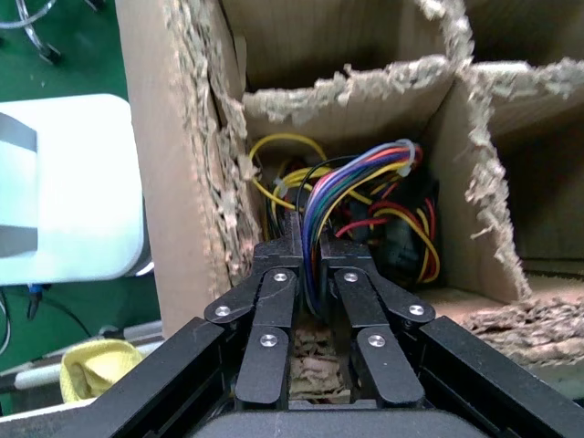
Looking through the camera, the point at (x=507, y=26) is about 9.5 in away.
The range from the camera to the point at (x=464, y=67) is 6.2 in.
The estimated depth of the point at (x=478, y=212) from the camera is 6.2 in.
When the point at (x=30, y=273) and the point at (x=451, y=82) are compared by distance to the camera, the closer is the point at (x=451, y=82).
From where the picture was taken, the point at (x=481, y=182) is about 6.1 in away.
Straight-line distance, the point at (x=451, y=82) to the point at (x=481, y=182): 1.7 in.
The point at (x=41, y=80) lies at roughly 73.5 in from the camera.
